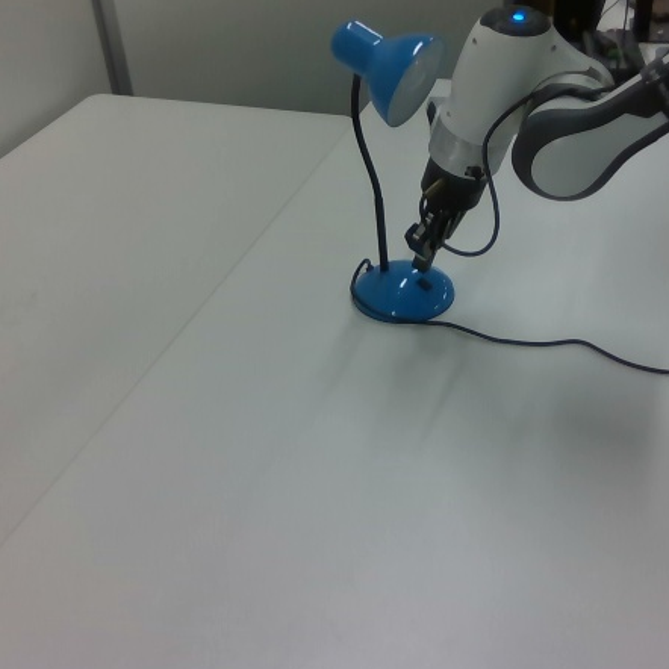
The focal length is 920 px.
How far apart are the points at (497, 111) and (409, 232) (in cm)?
19.1
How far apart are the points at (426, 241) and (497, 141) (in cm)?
15.3
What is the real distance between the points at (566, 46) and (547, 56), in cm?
3.0
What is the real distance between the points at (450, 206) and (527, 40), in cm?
22.3
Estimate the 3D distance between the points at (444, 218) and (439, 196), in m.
0.045
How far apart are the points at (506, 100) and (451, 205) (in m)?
0.153
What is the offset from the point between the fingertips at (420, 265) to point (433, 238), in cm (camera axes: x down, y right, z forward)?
-3.0, 1.1, -6.0
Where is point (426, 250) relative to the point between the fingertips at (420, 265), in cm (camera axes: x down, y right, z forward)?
-1.4, 0.1, -7.3
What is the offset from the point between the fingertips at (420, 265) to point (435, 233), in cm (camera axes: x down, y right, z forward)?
-3.4, 1.2, -7.2
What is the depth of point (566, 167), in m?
0.906
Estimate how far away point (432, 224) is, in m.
1.104
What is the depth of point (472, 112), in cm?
98.9
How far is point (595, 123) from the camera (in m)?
0.885
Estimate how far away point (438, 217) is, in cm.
109.9
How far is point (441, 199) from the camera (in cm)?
108.1
